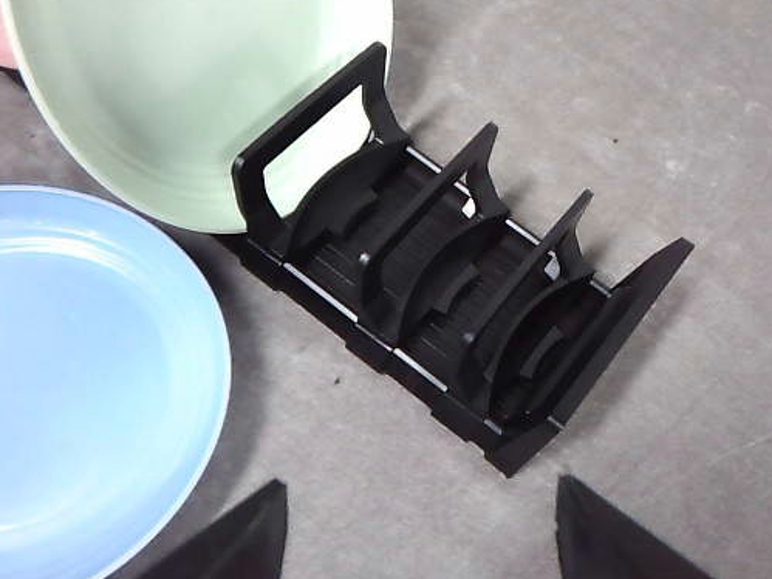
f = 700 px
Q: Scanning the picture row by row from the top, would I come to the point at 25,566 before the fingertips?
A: No.
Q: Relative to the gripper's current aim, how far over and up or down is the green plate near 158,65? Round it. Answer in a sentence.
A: You point straight at the green plate near 158,65 after moving 0.12 m to the left and 0.07 m up.
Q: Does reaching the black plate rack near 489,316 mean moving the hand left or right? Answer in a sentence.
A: To line up with the black plate rack near 489,316, the gripper must shift right.
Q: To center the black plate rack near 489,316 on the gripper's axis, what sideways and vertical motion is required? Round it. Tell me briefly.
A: It's 0.03 m to the right and 0.03 m down.
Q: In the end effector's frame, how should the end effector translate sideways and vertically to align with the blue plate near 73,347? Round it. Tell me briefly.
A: Go 0.16 m to the left and 0.05 m down.
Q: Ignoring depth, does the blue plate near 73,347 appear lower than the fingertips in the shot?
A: No.
